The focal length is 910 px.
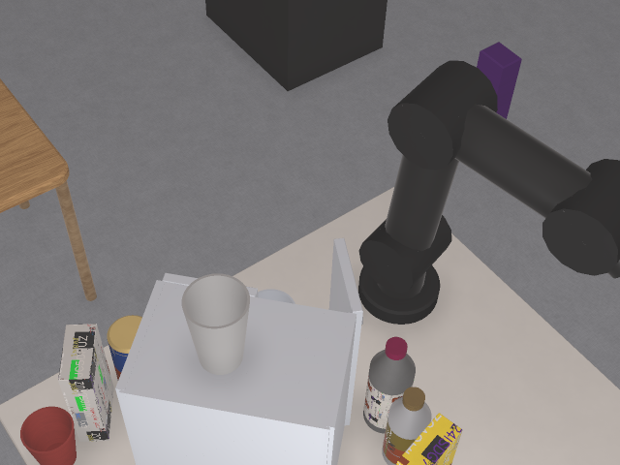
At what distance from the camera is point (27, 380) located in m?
2.183

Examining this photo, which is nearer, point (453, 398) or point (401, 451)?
point (401, 451)

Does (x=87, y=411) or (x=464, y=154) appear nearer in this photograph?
(x=464, y=154)

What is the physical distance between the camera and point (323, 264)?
1.574 metres

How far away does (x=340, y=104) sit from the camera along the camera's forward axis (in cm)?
283.5

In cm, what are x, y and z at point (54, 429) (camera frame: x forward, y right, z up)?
(132.4, -36.6, -28.3)

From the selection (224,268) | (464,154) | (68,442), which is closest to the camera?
(464,154)

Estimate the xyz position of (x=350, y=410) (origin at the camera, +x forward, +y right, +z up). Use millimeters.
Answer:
(1340, 59, -261)

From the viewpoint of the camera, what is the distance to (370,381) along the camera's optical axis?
4.248 ft

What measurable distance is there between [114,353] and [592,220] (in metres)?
0.690

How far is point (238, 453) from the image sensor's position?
112.9 cm

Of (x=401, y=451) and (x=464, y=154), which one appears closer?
(x=464, y=154)

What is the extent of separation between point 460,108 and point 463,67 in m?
0.071

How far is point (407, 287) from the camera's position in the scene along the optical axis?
55.49 inches

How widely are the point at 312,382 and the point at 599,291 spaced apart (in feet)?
4.979

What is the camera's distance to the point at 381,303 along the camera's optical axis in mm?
1481

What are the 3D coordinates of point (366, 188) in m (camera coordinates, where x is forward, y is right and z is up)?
(2.609, 0.162, 0.126)

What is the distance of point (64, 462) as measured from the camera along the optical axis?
4.250ft

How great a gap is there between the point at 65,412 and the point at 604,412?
2.640 feet

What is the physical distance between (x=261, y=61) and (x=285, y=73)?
0.139 meters

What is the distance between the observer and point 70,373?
1225mm

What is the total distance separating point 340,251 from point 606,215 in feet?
1.123

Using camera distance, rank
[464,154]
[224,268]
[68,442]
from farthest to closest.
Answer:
[224,268] > [68,442] > [464,154]
